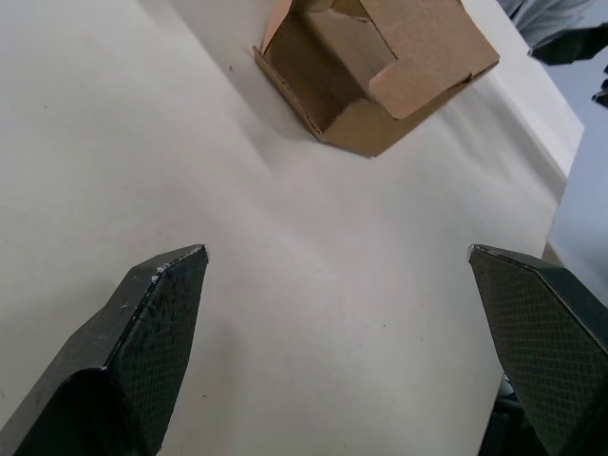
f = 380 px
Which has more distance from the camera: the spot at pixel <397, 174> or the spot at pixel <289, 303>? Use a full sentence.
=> Looking at the spot at pixel <289, 303> and the spot at pixel <397, 174>, the one further back is the spot at pixel <397, 174>.
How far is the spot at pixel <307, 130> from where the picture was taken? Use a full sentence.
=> Along the camera's viewing axis, the spot at pixel <307, 130> is 17.9cm out.
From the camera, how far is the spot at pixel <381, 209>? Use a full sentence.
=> In camera coordinates, the spot at pixel <381, 209> has a depth of 18.6cm.
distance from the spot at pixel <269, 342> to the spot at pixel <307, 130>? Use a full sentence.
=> Measured in 3D, the distance from the spot at pixel <269, 342> to the spot at pixel <307, 130> is 10.3cm.
